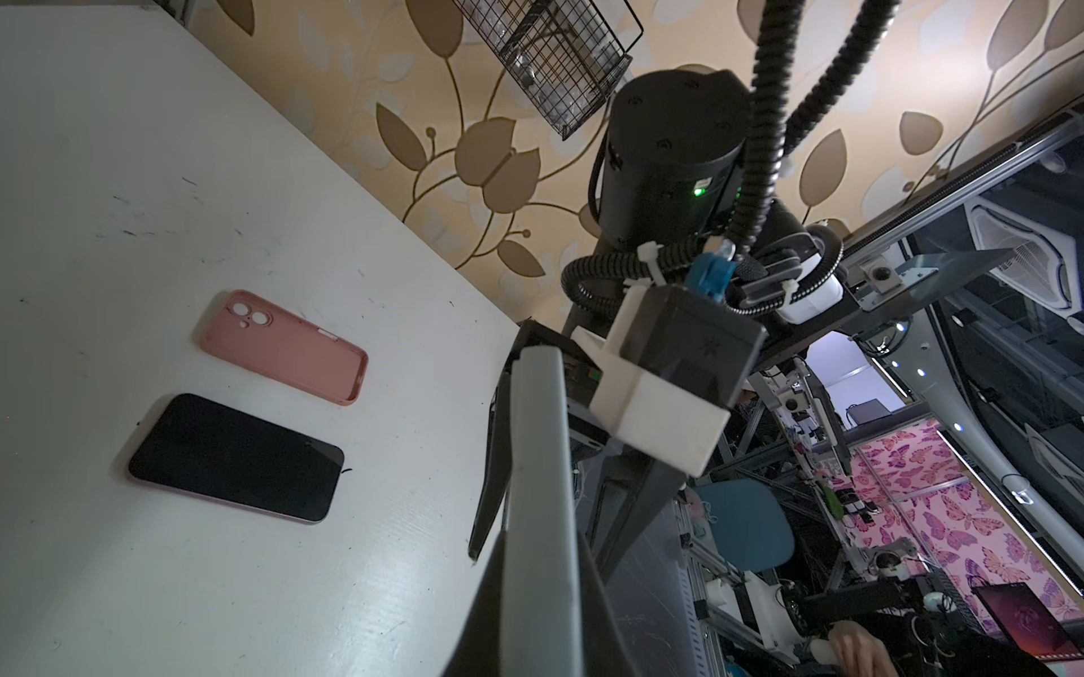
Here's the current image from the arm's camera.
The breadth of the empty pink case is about 3.1 in.
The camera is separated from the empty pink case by 16.1 in.
